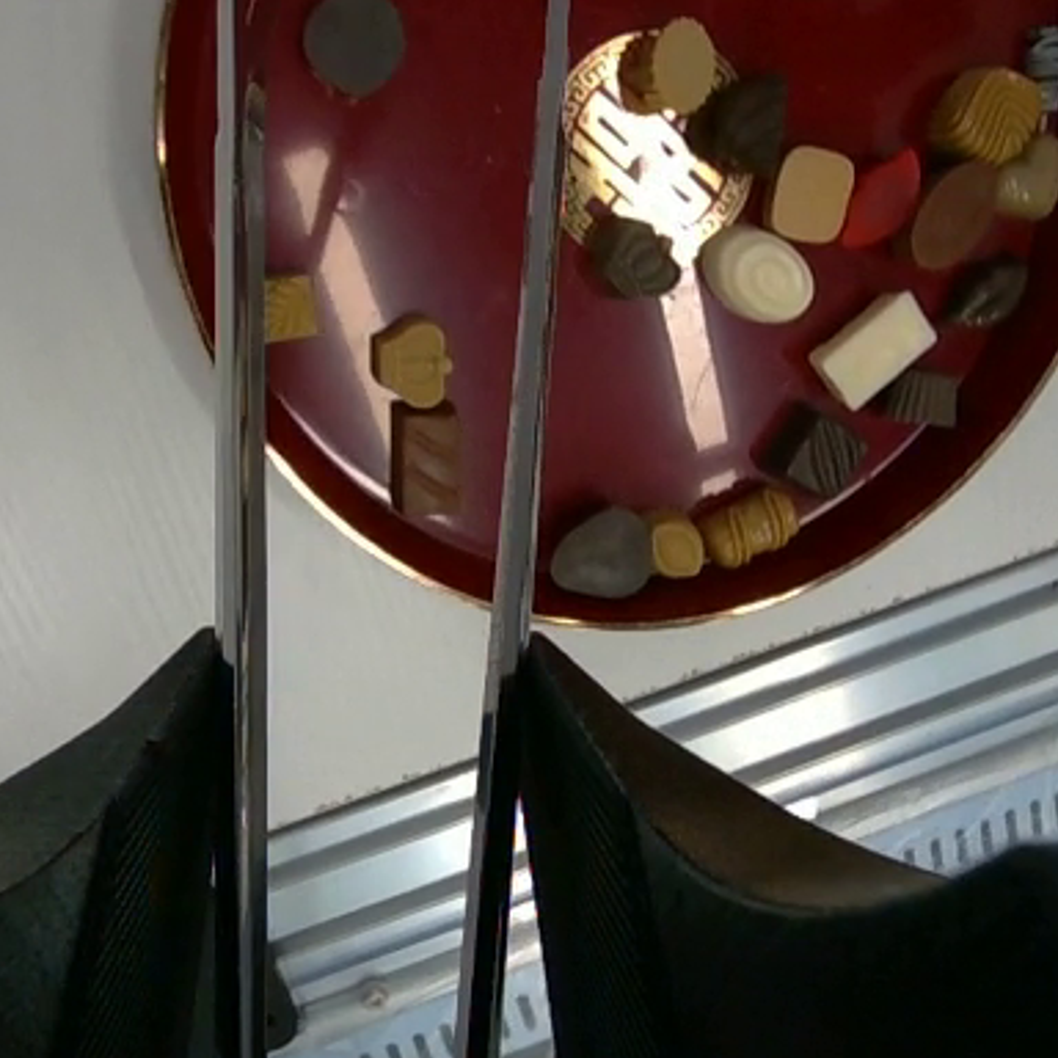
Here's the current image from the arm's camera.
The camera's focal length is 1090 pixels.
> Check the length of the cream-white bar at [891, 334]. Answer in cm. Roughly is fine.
4 cm
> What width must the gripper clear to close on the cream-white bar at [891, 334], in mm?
23 mm
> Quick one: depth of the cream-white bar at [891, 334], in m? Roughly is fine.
0.35 m
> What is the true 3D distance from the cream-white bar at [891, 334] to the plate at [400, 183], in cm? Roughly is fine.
17 cm
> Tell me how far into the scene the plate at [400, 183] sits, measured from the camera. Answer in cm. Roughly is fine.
33 cm
